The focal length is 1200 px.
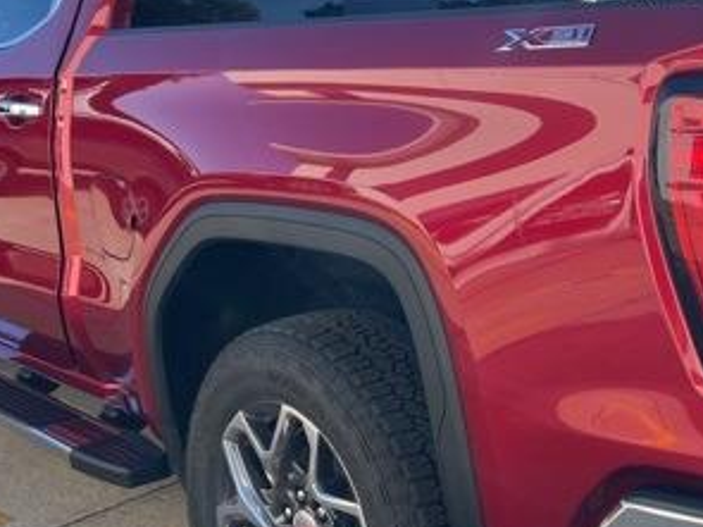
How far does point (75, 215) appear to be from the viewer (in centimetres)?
313

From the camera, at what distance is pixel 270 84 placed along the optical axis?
2.45 meters

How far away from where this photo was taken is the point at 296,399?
2422 mm

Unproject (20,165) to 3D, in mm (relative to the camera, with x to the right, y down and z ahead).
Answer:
(-874, -263, 3331)

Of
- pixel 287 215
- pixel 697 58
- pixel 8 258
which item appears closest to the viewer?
pixel 697 58

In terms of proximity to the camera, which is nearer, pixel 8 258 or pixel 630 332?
pixel 630 332

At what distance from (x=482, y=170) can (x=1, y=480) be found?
2.78 meters

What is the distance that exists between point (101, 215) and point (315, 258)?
63 centimetres

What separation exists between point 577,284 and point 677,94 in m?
0.34

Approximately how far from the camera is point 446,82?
6.86 feet

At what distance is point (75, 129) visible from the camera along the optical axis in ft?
10.0

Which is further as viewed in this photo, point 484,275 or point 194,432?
point 194,432

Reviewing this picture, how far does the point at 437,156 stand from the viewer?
210 centimetres

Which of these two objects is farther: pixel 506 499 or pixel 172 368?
pixel 172 368

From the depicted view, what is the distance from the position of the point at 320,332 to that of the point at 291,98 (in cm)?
47

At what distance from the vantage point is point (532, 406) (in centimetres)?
200

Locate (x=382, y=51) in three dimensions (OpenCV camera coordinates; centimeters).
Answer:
(6, -40, 223)

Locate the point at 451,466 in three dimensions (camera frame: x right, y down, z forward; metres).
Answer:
(0.18, 0.37, 2.18)

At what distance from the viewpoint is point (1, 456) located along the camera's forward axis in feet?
14.7

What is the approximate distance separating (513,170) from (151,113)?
109 centimetres

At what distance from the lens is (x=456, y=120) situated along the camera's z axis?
2.07 metres

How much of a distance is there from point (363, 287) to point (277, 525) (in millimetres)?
555

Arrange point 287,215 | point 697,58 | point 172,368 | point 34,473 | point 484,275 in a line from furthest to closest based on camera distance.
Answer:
1. point 34,473
2. point 172,368
3. point 287,215
4. point 484,275
5. point 697,58
